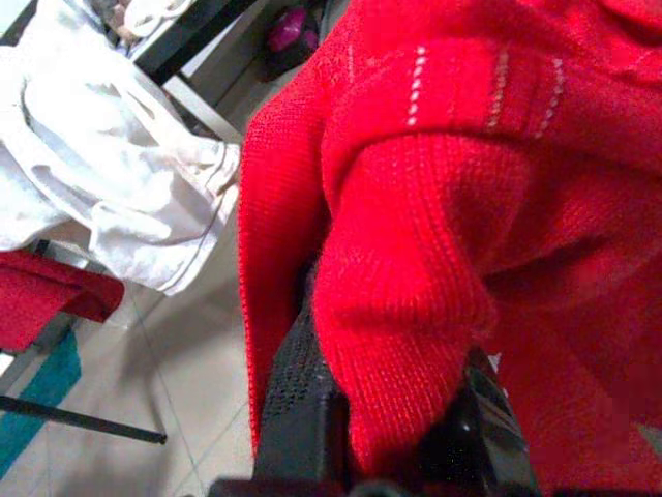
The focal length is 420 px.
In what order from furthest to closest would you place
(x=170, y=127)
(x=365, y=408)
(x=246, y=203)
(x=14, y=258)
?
(x=14, y=258), (x=170, y=127), (x=246, y=203), (x=365, y=408)

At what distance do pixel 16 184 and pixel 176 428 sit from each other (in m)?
0.929

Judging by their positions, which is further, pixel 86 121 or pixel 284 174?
pixel 86 121

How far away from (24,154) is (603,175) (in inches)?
15.11

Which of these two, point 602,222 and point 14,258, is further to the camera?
point 14,258

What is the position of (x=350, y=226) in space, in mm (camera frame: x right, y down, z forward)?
(2, -4, 57)

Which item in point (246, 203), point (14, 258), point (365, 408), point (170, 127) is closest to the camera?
point (365, 408)

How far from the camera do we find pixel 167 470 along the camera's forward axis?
40.47 inches

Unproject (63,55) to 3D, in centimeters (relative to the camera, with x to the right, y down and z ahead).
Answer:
(-22.9, -16.8, 34.7)

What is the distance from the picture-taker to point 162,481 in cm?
101.5

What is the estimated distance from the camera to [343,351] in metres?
0.053

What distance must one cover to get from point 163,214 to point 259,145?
326 mm

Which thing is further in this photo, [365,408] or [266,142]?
[266,142]

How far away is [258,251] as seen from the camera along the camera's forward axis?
75 mm

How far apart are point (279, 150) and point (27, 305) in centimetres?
53.3

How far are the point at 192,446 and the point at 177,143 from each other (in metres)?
0.926

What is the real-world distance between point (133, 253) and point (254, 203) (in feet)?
1.095

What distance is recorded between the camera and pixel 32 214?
34.3 cm

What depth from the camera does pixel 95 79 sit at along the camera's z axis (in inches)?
13.05

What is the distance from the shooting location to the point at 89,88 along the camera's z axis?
1.108ft

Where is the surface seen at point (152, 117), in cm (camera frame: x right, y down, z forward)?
(-14.1, -10.5, 32.0)

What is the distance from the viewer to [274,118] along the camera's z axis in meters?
0.075

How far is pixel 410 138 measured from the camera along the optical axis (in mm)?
52
